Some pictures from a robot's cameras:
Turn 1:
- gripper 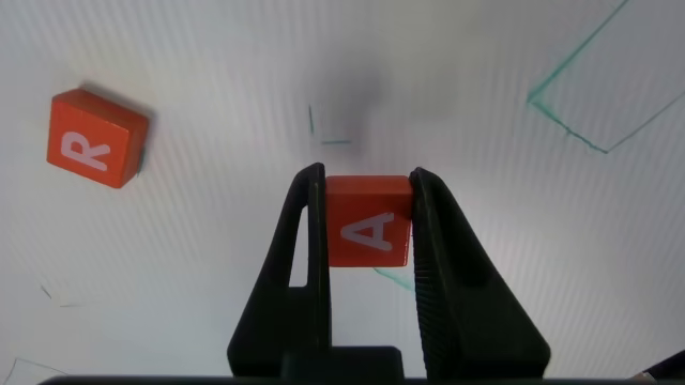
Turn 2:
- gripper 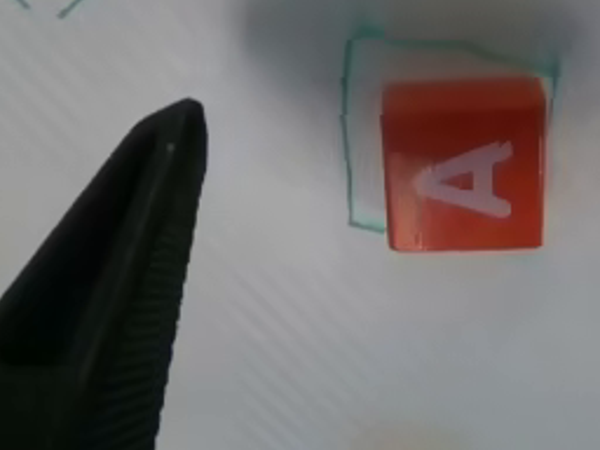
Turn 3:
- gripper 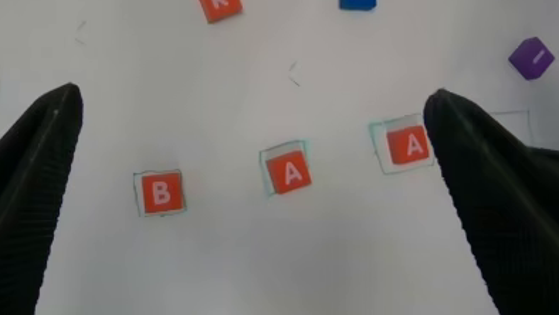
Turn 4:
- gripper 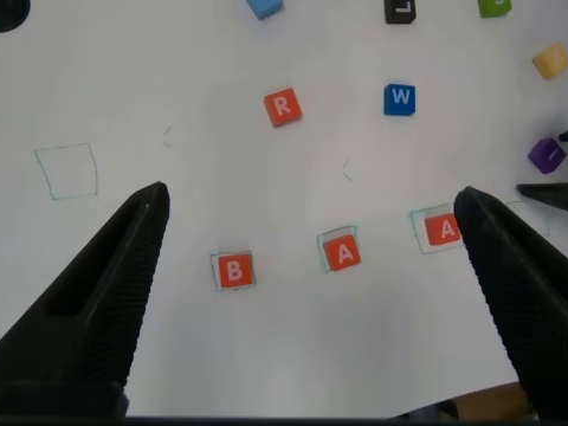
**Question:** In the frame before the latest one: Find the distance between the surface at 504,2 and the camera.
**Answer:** 48.0 centimetres

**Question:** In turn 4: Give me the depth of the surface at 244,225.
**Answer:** 38.3 centimetres

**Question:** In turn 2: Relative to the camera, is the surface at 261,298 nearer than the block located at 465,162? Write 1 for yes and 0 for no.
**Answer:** 0

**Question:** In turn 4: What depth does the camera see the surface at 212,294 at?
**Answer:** 37.4 centimetres

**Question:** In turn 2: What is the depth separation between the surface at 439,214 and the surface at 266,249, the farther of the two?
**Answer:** 2.8 centimetres

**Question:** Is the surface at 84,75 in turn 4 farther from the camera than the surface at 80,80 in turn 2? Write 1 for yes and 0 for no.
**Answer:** 1

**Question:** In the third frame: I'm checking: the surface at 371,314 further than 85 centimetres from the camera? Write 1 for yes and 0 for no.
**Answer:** 0

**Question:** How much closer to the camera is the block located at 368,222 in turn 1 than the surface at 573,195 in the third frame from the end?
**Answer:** 3.5 centimetres

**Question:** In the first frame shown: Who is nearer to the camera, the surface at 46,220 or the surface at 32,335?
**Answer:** the surface at 46,220

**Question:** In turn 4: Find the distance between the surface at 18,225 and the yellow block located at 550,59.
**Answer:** 59.6 centimetres

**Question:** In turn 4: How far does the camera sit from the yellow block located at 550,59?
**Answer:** 44.5 centimetres

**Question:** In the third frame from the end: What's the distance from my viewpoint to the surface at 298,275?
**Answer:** 16.9 centimetres

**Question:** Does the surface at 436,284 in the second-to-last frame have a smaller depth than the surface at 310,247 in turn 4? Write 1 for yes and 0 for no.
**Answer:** 0

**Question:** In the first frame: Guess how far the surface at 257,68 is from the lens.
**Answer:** 13.3 centimetres

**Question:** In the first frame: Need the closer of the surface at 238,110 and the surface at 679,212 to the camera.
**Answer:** the surface at 238,110

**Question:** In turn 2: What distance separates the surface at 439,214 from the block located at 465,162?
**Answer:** 1.1 centimetres

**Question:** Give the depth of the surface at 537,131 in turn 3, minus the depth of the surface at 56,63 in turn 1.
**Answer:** 36.0 centimetres

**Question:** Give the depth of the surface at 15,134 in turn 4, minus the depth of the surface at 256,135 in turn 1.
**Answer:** 20.2 centimetres

